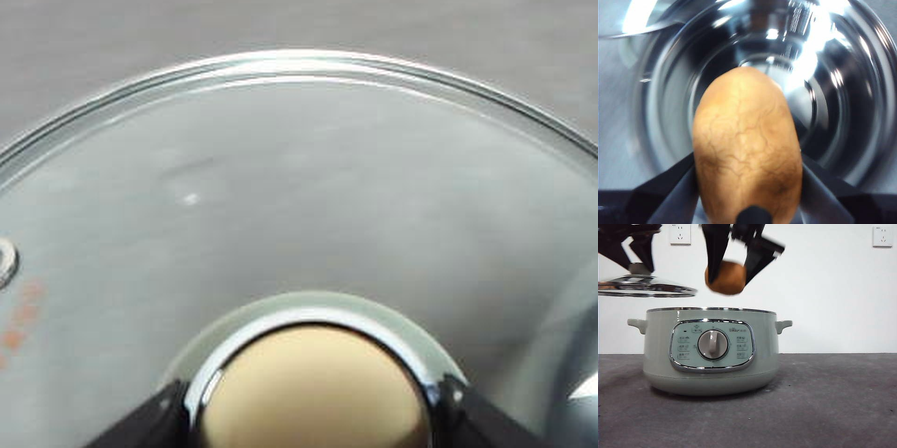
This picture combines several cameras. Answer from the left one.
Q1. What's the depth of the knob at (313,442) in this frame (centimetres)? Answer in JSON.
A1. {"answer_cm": 11.2}

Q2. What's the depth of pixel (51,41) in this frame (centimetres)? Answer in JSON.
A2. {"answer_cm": 51.9}

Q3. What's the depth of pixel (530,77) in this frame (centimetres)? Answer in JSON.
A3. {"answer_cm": 47.3}

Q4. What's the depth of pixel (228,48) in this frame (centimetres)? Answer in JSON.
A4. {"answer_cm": 51.0}

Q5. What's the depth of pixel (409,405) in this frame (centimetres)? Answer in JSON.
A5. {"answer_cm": 11.4}

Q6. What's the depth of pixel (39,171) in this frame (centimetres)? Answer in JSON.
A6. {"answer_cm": 19.4}

